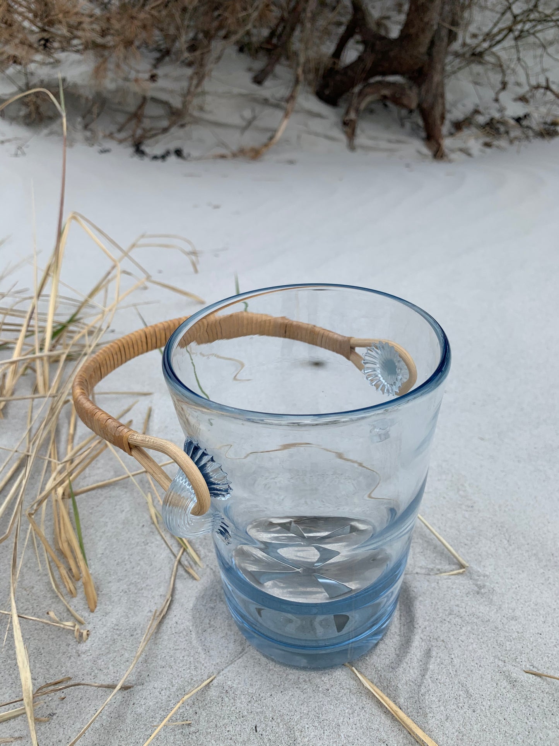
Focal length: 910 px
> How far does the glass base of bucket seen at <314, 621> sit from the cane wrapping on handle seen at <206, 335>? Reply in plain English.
roughly 15.8 cm
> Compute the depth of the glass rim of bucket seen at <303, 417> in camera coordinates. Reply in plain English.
About 38.3 cm from the camera.
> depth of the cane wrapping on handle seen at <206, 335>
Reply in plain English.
I'd estimate 48.2 cm.
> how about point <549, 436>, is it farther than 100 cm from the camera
Nope
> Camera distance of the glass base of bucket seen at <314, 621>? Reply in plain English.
Roughly 45.7 cm.
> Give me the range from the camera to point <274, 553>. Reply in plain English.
Somewhere near 44.9 cm.
